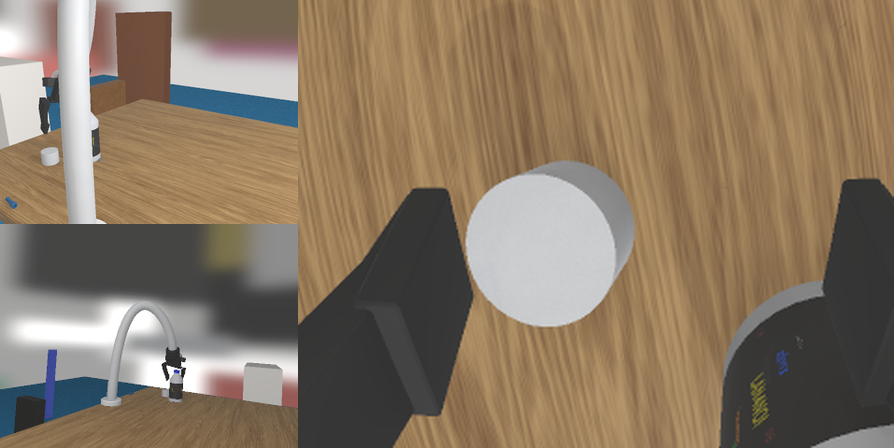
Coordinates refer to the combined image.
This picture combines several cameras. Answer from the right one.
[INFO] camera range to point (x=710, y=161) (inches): 7.2
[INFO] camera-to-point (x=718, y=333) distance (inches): 7.6
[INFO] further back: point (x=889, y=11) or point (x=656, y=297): point (x=656, y=297)
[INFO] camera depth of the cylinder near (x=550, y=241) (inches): 6.5
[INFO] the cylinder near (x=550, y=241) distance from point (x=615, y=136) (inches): 1.7
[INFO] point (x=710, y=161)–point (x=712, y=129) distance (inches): 0.4
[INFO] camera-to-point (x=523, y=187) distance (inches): 6.4
